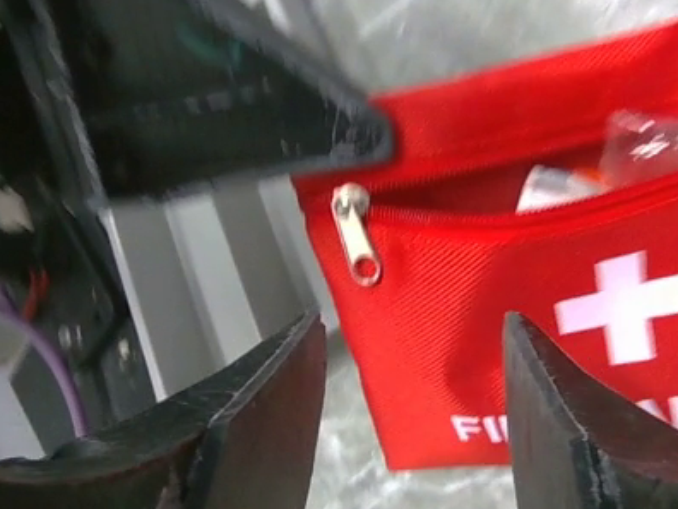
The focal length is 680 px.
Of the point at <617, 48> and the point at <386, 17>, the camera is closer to the point at <617, 48>.
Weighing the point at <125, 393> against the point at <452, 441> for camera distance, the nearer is the point at <452, 441>.
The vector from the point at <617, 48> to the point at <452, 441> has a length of 5 inches.
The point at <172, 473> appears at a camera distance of 3 inches.
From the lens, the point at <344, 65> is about 12 inches away.
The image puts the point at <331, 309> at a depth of 12 inches.
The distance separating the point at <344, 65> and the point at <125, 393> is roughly 9 inches.
